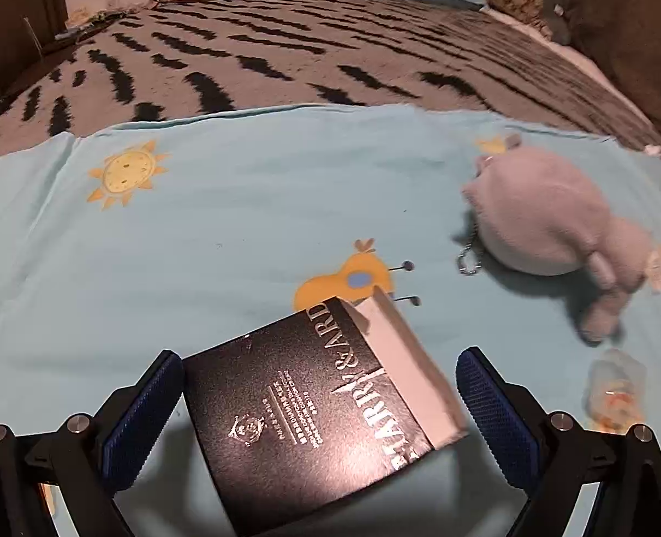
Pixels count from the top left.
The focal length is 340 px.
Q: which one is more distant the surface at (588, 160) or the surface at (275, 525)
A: surface at (588, 160)
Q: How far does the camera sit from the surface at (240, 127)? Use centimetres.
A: 24.5
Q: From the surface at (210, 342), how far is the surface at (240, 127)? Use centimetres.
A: 18.1
